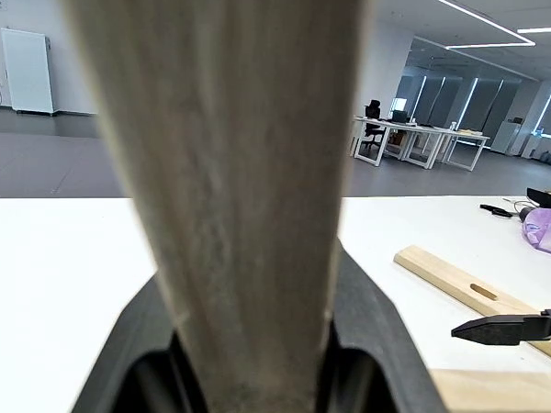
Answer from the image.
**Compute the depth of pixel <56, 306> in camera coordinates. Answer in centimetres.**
It's roughly 22 centimetres from the lens.

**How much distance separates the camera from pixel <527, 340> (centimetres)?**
It's about 23 centimetres away.

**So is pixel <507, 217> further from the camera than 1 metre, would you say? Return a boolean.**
False

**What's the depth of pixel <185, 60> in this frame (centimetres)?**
Somewhere near 4 centimetres.

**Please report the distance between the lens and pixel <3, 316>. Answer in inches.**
8 inches.

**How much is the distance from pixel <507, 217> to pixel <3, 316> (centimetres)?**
It comes to 90 centimetres.

